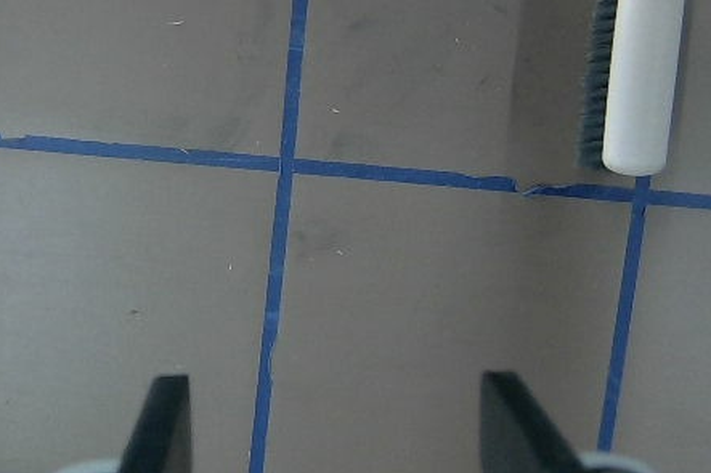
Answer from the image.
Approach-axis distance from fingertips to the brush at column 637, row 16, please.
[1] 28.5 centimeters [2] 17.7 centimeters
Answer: 1
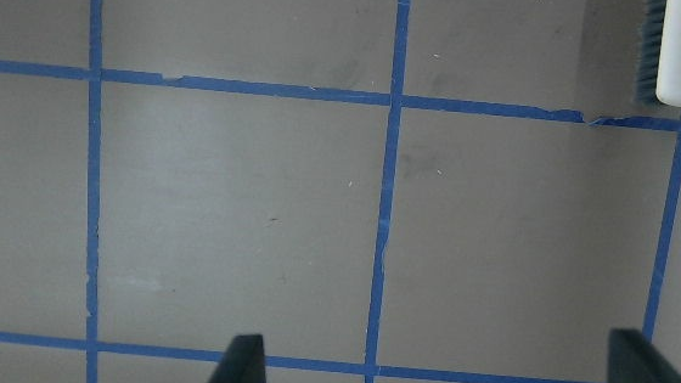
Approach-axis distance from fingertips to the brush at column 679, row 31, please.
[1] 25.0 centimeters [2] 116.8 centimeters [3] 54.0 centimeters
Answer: 1
